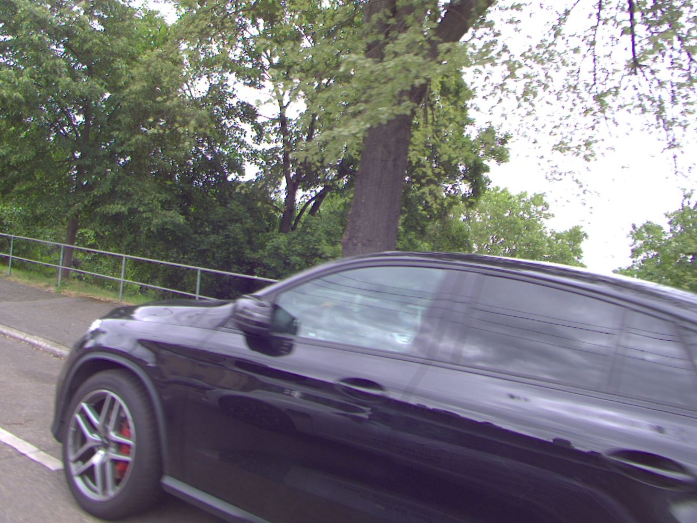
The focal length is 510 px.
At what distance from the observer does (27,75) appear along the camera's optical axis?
372 inches

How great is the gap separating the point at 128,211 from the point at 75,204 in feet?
4.07

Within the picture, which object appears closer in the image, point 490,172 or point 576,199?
point 576,199

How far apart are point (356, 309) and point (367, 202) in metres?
3.79

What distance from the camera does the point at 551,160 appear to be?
36.2ft

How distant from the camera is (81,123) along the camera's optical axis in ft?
39.0

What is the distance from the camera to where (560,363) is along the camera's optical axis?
331 cm

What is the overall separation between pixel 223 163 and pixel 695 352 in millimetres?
15817

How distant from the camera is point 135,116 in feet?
35.7

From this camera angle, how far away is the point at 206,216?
1501 centimetres

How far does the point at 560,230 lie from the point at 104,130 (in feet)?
144

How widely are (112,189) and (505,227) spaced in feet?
125

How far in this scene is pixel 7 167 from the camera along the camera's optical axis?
9.80 m

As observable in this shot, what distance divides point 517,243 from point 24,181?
40.6 meters

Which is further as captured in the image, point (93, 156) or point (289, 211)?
point (289, 211)

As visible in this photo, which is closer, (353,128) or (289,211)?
(353,128)

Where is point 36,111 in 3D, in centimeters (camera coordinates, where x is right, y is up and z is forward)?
(-603, 279, 971)

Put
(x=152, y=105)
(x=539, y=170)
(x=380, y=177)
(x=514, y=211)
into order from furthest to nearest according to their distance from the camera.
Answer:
(x=514, y=211) > (x=539, y=170) > (x=152, y=105) > (x=380, y=177)

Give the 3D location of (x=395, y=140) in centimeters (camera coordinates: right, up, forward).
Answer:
(68, 171, 754)

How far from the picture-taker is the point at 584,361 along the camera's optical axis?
330cm

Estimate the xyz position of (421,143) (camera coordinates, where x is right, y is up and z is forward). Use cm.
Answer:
(118, 185, 845)

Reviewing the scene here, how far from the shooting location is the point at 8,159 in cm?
970

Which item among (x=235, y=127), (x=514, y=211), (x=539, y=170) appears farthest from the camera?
(x=514, y=211)
